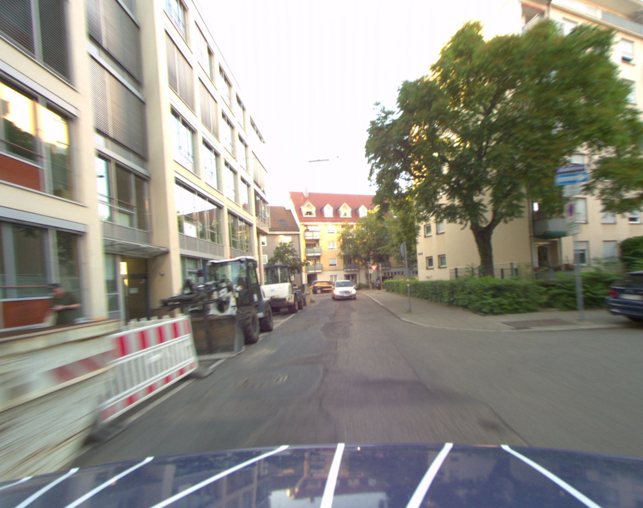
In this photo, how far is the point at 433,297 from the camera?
1649 centimetres

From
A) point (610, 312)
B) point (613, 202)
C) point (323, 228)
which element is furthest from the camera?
point (323, 228)

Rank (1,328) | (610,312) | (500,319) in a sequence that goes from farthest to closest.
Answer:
(500,319), (610,312), (1,328)

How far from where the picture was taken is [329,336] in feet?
30.5

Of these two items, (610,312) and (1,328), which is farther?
(610,312)

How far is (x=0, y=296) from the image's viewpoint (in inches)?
282

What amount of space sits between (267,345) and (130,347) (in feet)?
15.3

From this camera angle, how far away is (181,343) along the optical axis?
541 cm

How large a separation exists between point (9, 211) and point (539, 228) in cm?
2174

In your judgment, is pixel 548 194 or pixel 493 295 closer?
pixel 493 295

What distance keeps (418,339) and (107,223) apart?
37.5ft

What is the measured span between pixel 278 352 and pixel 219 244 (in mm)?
13319

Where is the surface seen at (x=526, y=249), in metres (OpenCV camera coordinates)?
(12.12, -0.25, 18.04)

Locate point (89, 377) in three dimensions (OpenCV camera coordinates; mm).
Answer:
(-2122, 1143, 2997)

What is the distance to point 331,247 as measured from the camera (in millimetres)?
56380

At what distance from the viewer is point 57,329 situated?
7197 mm

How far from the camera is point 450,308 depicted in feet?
44.2

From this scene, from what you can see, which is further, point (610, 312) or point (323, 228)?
point (323, 228)

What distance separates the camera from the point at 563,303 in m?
10.2

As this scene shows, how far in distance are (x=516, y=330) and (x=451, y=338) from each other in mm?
1903

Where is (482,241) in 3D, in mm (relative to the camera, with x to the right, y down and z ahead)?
(8631, -661, 16534)

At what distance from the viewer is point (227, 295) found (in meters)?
8.99

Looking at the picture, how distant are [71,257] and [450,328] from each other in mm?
11129
